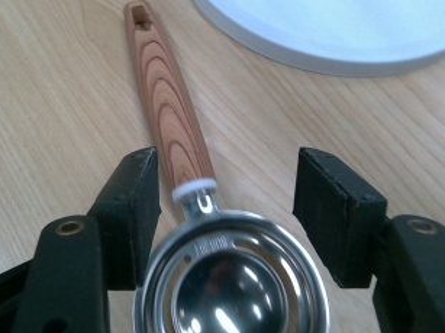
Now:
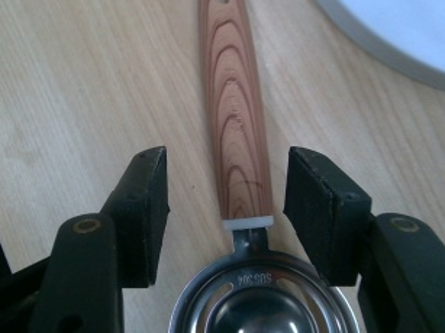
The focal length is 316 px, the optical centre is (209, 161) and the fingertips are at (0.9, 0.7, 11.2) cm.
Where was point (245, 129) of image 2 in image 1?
[178, 113]
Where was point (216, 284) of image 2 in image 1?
[174, 259]
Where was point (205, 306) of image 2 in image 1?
[167, 284]
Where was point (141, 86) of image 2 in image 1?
[85, 106]
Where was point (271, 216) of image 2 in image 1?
[213, 179]
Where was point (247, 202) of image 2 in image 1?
[189, 168]
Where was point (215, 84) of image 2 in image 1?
[147, 87]
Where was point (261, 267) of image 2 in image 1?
[215, 232]
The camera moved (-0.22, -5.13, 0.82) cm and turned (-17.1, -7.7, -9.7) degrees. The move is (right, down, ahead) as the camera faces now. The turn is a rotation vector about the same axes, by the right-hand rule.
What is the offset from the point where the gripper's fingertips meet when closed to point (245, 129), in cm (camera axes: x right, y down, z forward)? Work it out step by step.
In image 1: (178, 113)
Lens distortion: small
With the camera's turn undone = (178, 113) rotated by (17.1, 7.7, 9.7) degrees = (238, 8)
Shift in y = 8 - 129 = -121 px
Pixels from centre = 8 - 161 = -153 px
Depth = (focal length * move down - pixels from centre * move ahead) / shift = (316 * (-5.13) - (-153) * 0.82) / (-121) = (-1621.08 - (-125.46)) / (-121) = -1495.62 / (-121) = 12.4 cm
Right of the camera = (x - centre x) * depth / focal length = (245 - 209) * 12.4 / 316 = 1.4 cm
Down from the camera = (y - centre y) * depth / focal length = (129 - 161) * 12.4 / 316 = -1.3 cm
From the fingertips = (right, down, depth) - fingertips = (1.4, -1.3, 12.4) - (0.9, 0.7, 11.2) = (0.5, -2.0, 1.2) cm
Is that point where the fingertips would close? no
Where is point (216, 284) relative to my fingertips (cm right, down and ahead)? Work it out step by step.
In image 1: (174, 259)
Lens distortion: small
With the camera's turn undone = (174, 259) rotated by (17.1, 7.7, 9.7) degrees = (210, 158)
Shift in y = 158 - 284 = -126 px
Pixels from centre = 158 - 161 = -3 px
Depth = (focal length * move down - pixels from centre * move ahead) / shift = (316 * (-5.13) - (-3) * 0.82) / (-126) = (-1621.08 - (-2.46)) / (-126) = -1618.62 / (-126) = 12.8 cm
Right of the camera = (x - centre x) * depth / focal length = (216 - 209) * 12.8 / 316 = 0.3 cm
Down from the camera = (y - centre y) * depth / focal length = (284 - 161) * 12.8 / 316 = 5.0 cm
From the fingertips = (right, down, depth) - fingertips = (0.3, 5.0, 12.8) - (0.9, 0.7, 11.2) = (-0.6, 4.3, 1.6) cm
Is that point where the fingertips would close? no
